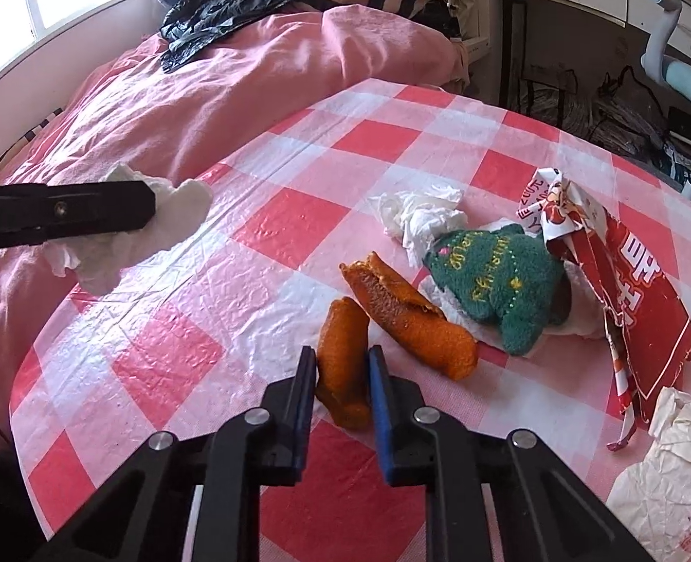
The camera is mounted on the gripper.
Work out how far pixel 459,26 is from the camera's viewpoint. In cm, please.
55.6
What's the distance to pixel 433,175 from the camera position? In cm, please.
17.5
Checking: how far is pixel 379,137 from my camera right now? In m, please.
0.208
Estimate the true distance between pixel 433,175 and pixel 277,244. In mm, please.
98
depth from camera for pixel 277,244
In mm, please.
156
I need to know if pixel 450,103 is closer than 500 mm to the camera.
Yes.
